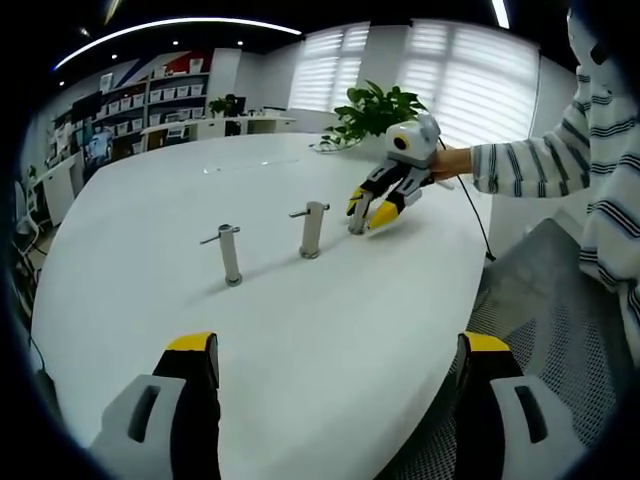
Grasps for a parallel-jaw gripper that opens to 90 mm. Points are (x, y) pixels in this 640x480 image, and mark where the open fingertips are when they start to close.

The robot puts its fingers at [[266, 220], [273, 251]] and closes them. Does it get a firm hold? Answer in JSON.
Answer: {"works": false, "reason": "misses"}

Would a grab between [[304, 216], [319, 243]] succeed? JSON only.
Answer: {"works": true}

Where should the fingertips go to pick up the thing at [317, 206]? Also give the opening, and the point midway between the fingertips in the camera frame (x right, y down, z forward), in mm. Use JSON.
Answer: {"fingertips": [[292, 222], [333, 235]], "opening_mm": 50, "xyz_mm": [-24, -18, 240]}

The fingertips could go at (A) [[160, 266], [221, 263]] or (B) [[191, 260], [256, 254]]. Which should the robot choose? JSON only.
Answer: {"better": "B", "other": "finger_hits_object"}

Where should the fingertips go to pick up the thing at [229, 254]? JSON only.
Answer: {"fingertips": [[211, 245], [254, 264]]}

